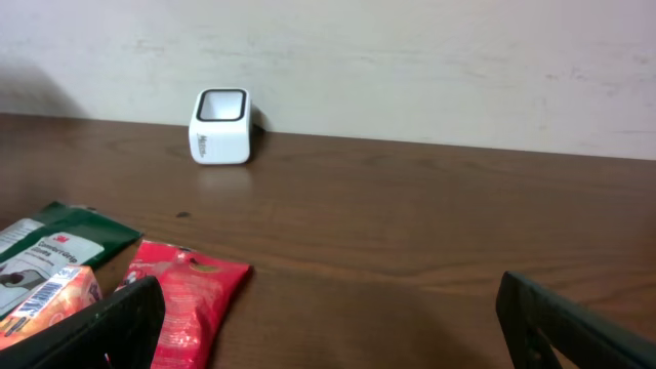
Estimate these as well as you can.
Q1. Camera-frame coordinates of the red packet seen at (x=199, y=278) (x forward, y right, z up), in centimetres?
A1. 27.1, -10.3, -7.8

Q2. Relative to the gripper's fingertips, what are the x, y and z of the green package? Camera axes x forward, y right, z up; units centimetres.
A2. 24.3, -26.4, -2.0

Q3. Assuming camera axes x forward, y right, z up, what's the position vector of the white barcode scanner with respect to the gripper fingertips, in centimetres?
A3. 38.4, -15.1, 11.6

